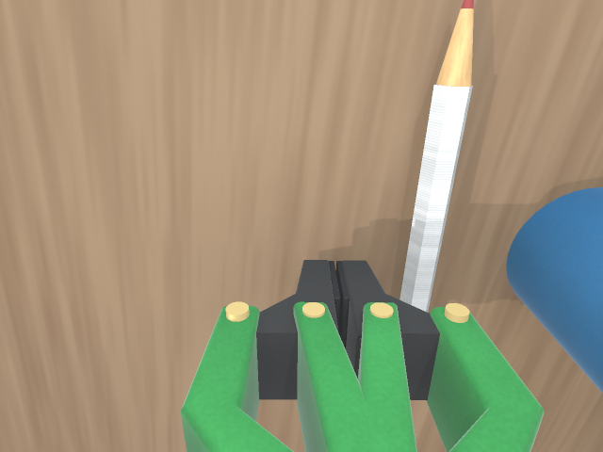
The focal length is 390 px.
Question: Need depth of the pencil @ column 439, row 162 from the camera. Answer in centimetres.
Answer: Close to 8.7 centimetres.

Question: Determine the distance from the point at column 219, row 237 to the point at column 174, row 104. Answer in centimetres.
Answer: Best guess: 3.5 centimetres.

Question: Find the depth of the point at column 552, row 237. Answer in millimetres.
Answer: Roughly 91 millimetres.

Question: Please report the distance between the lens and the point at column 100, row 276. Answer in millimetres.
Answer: The camera is 109 millimetres from the point at column 100, row 276.

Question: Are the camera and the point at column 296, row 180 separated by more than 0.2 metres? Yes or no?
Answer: no

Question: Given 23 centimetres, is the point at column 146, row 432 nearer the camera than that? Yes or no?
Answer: yes

